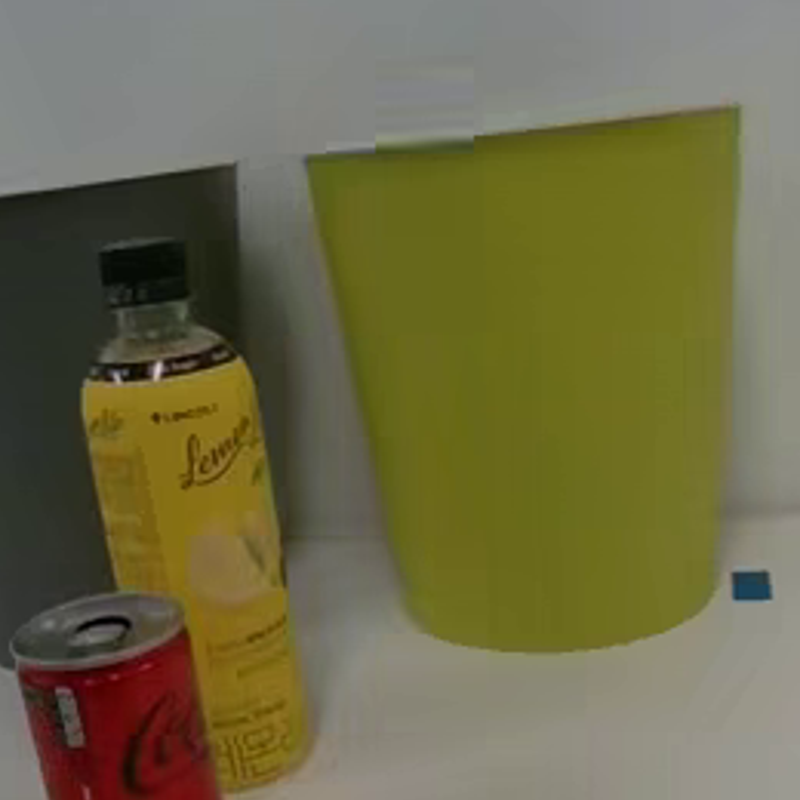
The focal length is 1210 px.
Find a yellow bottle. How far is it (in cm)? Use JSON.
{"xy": [176, 441], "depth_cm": 41.5}
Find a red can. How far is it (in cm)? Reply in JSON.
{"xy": [115, 709], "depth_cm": 34.4}
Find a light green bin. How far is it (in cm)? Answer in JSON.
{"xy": [540, 373], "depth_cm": 49.8}
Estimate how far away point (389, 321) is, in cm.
51.4
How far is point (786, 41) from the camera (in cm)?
59.3
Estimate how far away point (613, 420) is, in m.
0.511
